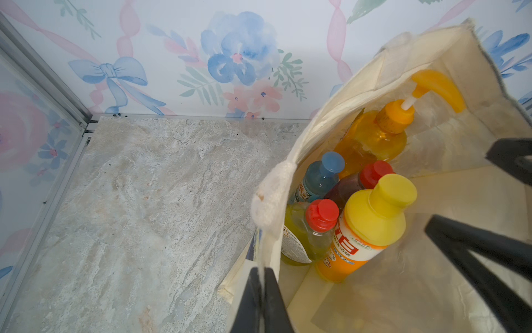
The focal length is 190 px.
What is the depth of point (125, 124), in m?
0.447
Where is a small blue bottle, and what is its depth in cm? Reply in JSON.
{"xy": [320, 178], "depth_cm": 27.1}
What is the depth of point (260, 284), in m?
0.081
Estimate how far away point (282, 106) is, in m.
0.491
